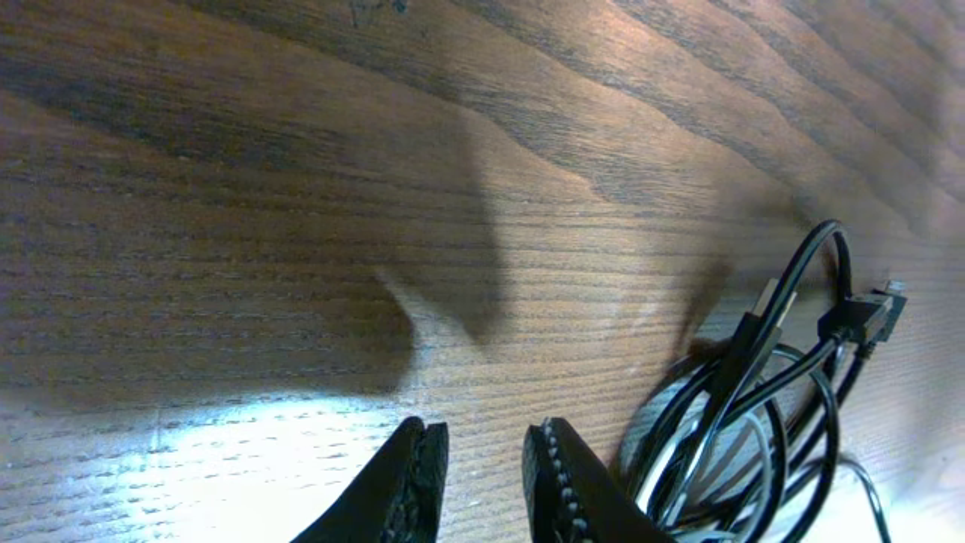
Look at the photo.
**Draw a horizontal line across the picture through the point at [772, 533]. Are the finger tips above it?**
yes

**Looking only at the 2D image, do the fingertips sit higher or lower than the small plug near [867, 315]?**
lower

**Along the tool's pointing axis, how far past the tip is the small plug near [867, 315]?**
7.1 centimetres

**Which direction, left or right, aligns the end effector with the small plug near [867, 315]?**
right

